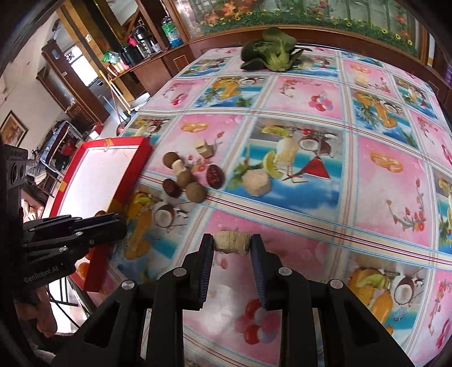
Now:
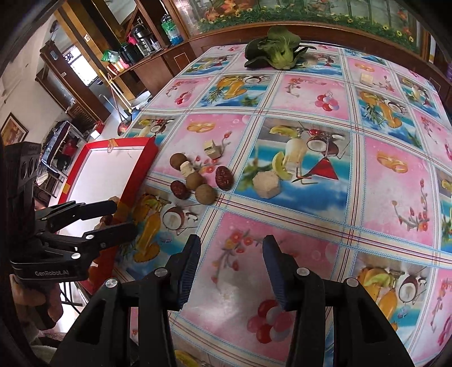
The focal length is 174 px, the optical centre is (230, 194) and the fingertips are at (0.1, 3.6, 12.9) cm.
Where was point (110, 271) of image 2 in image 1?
[102, 268]
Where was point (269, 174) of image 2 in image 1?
[259, 172]
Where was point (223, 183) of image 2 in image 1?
[213, 181]
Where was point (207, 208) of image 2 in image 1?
[197, 206]
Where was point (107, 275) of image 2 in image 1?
[99, 271]
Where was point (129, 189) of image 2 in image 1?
[123, 187]
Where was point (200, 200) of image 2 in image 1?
[190, 198]
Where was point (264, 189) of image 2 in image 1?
[253, 187]
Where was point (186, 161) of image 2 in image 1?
[178, 160]
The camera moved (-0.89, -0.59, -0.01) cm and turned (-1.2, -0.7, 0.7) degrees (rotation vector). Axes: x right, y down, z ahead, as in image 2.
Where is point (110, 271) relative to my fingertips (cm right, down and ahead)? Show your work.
In image 1: (102, 268)
Lens distortion: too large to triangulate
Depth ≈ 18.8 cm
Right of the camera ≈ -17.4 cm
Down from the camera ≈ 11.1 cm
From the fingertips = (right, down, depth) - fingertips = (-17.4, 11.1, 18.8) - (0.1, 3.6, 12.9) = (-17.5, 7.5, 5.9) cm
Between the fingers? no
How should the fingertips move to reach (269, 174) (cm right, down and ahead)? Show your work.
In image 1: (259, 172)
Lens distortion: small
Without the rotation = (259, 172) rotated by (1.2, 0.7, -0.7) degrees = (261, 168)
Disparity in x = 261 - 269 = -8 px, too small to triangulate
Depth ≈ 17.1 cm
Right of the camera = (x - centre x) · depth / focal length = (269 - 230) · 17.1 / 174 = 3.8 cm
Down from the camera = (y - centre y) · depth / focal length = (174 - 194) · 17.1 / 174 = -2.0 cm
From the fingertips = (right, down, depth) - fingertips = (3.8, -2.0, 17.1) - (0.1, 3.6, 12.9) = (3.7, -5.6, 4.2) cm
Between the fingers? no
